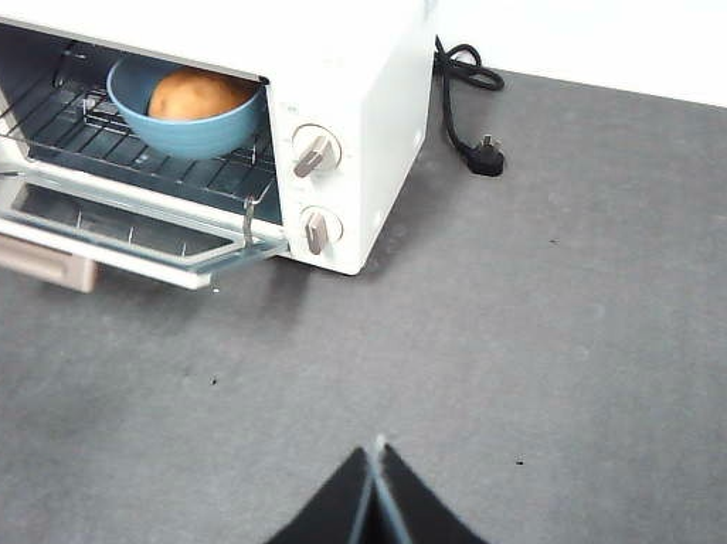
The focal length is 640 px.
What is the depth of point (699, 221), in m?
0.65
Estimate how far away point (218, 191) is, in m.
0.54
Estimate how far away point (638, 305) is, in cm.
57.9
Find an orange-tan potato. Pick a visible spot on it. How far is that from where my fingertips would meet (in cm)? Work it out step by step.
Where the fingertips would meet: pixel (377, 461), depth ≈ 13.4 cm
Orange-tan potato: pixel (197, 95), depth ≈ 47.7 cm
Ahead = object depth - fingertip depth = 47.7 - 13.4 = 34.3 cm
Right of the fingertips ≈ -13.4 cm
Down from the fingertips ≈ -20.6 cm
Total distance = √(ahead² + right² + down²) = √(34.3² + (-13.4)² + (-20.6)²) = 42.2 cm
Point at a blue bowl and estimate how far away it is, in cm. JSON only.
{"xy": [183, 133], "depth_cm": 47.0}
